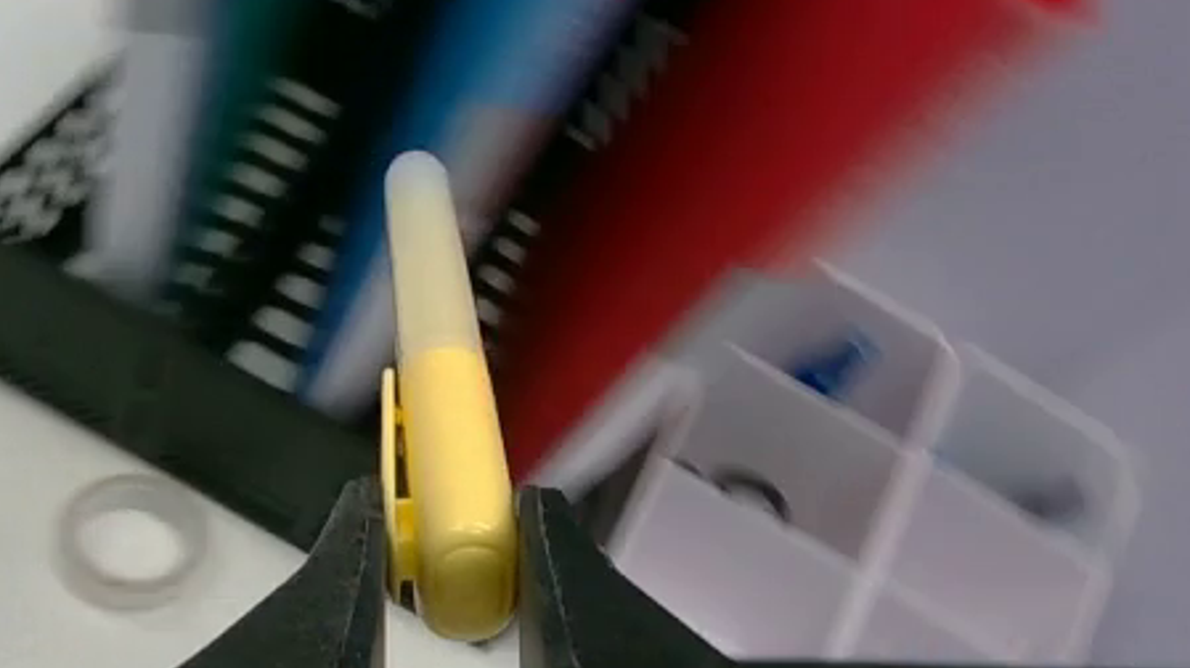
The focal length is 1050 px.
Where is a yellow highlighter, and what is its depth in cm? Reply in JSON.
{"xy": [441, 436], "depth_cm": 14.7}
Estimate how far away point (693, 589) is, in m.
0.408
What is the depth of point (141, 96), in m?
0.297
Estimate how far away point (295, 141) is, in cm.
53.8
